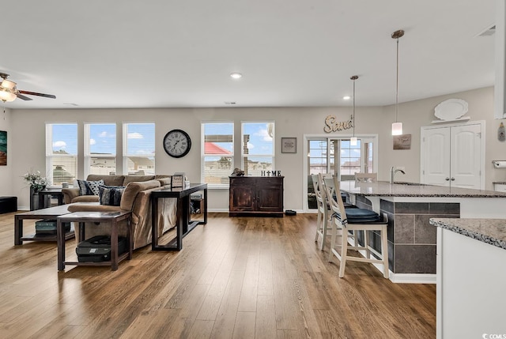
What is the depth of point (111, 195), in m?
3.47
